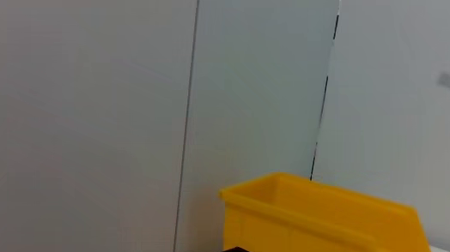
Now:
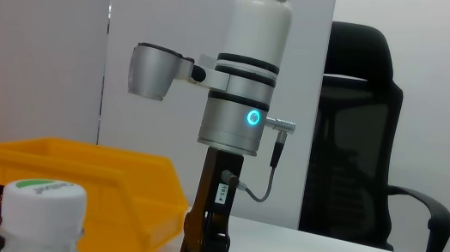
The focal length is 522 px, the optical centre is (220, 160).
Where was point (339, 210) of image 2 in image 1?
out of view
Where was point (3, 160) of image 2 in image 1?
[242, 207]
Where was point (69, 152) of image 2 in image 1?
[299, 189]
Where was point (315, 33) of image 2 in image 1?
out of view
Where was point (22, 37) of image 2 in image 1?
[256, 68]
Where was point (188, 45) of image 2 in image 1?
[426, 60]
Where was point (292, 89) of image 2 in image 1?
out of view
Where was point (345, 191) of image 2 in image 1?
out of view
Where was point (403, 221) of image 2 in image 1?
out of view
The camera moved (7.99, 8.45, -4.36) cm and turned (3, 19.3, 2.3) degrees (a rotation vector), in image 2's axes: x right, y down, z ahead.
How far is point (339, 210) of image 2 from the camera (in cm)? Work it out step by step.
In image 1: out of view, so can't triangulate
Estimated depth: about 188.5 cm
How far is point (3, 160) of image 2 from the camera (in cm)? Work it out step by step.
In image 1: (242, 207)
Lens distortion: small
With the camera's turn undone = (242, 207) rotated by (-3, -19.3, -2.3) degrees = (64, 240)
Shift in y = 240 - 160 = 80 px
Pixels from centre = 240 - 160 = 80 px
Depth = (focal length * move down - pixels from centre * move ahead) / shift = (522 * 8.45 - 80 * (-4.36)) / 80 = (4410.9 - (-348.8)) / 80 = 4759.7 / 80 = 59.5 cm
